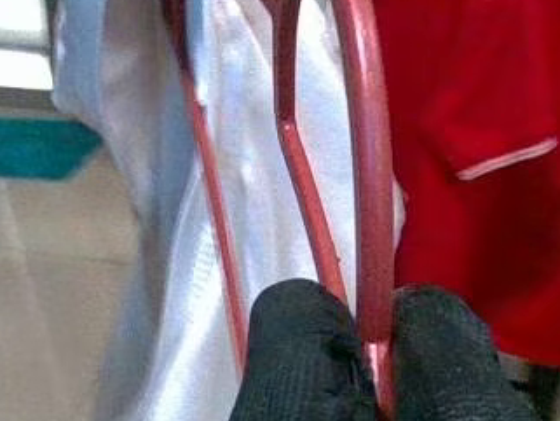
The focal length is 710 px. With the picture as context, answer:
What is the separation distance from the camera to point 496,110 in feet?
2.344

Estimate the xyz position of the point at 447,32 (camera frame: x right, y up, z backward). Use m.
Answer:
(0.176, 0.187, -0.736)

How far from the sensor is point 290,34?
0.133m

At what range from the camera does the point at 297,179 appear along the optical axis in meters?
0.134

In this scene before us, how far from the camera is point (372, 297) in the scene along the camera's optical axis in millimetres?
81

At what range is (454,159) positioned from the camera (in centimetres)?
75.3

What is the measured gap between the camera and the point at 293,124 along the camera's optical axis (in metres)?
0.148

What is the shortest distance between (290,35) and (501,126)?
62.9cm

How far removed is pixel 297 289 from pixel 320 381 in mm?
22

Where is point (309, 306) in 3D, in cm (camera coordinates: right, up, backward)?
(0.4, -1.1, -8.3)

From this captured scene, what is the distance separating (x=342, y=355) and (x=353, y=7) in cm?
4.0

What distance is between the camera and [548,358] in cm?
91.1

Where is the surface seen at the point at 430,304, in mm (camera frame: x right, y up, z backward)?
(18, -11, -83)

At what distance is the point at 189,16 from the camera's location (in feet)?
0.702

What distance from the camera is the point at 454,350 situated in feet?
0.243

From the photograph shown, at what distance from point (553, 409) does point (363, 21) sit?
1070 mm
